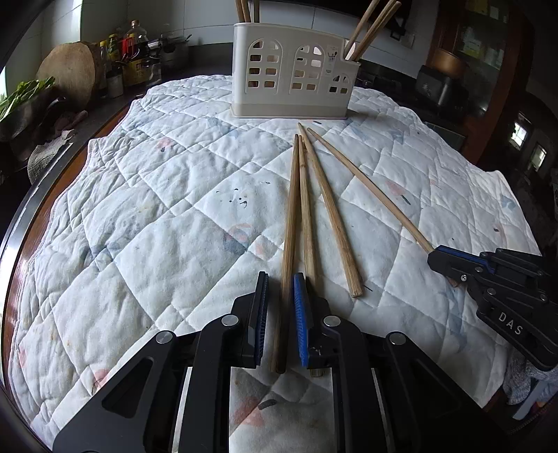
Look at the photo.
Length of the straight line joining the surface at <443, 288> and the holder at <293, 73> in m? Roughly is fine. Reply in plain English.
approx 0.30m
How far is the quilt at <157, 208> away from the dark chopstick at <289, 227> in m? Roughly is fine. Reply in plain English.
About 0.11m.
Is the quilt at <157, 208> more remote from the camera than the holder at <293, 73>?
No.
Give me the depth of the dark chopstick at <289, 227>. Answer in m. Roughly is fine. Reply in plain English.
Its depth is about 0.15m.
